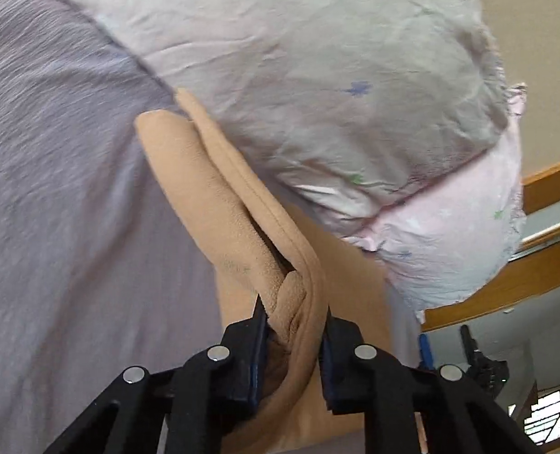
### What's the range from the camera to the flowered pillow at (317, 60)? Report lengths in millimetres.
Around 192 millimetres

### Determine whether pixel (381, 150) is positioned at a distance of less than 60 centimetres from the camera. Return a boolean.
True

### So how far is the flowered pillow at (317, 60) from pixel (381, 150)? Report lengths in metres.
Around 0.132 metres

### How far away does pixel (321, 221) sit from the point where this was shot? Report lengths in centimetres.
Around 38.7 centimetres

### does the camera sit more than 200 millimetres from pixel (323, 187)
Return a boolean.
True

